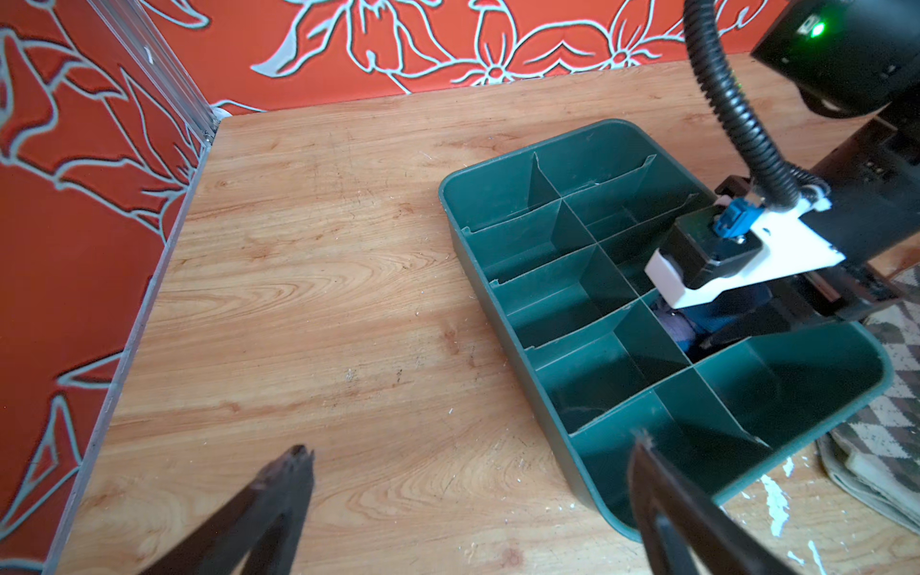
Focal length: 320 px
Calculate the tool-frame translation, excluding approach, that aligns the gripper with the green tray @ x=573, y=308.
115 mm to the right, 91 mm down

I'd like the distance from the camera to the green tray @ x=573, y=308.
339 mm

